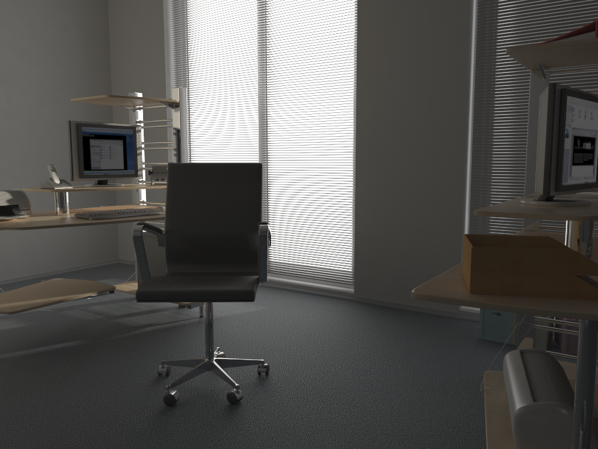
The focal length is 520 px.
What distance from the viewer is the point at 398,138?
3627 millimetres

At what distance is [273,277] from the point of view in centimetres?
449

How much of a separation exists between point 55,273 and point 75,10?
8.19 ft

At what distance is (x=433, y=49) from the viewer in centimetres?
343

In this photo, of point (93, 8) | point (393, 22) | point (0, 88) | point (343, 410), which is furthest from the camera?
point (93, 8)

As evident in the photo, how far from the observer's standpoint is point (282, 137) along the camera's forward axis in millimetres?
4393

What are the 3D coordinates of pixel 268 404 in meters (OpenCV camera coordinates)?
(-0.13, 0.79, 2.26)

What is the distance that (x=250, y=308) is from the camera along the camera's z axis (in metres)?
3.73

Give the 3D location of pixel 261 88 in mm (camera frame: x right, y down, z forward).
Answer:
(-318, -1163, 4437)

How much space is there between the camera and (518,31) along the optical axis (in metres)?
3.20

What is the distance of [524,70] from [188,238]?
2.29m

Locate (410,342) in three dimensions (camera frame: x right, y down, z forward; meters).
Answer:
(0.65, 0.69, 3.03)

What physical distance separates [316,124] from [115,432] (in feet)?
9.32

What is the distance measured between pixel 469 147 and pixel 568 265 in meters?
2.39

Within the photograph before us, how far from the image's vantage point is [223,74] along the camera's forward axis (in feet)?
15.4

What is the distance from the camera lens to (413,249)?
12.0 ft

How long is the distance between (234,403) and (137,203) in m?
2.14

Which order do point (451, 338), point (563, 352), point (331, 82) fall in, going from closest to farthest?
point (563, 352), point (451, 338), point (331, 82)

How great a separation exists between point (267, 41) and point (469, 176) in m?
1.98

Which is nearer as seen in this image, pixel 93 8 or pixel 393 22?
pixel 393 22

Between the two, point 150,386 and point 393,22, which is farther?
point 393,22

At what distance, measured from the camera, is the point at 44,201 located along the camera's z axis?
15.6 feet

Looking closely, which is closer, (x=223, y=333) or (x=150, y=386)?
(x=150, y=386)
